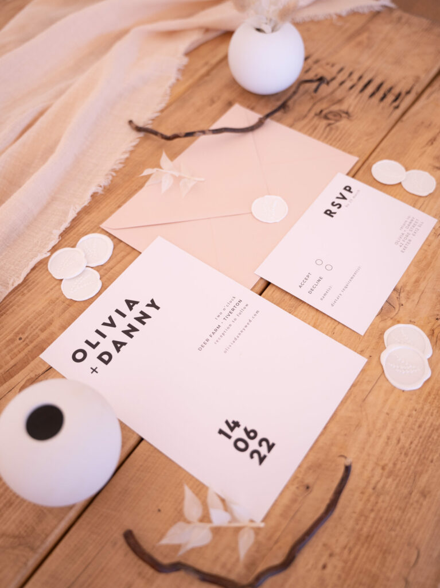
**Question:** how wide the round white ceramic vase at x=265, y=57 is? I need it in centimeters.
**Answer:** Around 7.1 centimeters

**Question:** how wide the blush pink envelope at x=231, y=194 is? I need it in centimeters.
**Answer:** Around 13.5 centimeters

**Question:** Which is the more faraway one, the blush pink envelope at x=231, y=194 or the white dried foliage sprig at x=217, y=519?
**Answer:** The blush pink envelope

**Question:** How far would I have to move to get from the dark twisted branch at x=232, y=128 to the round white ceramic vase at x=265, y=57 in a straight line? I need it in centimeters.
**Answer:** Around 7.1 centimeters

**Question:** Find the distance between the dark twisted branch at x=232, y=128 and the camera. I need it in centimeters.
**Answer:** Around 57.8 centimeters

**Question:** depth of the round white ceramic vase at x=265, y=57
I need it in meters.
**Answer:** Around 0.572 meters

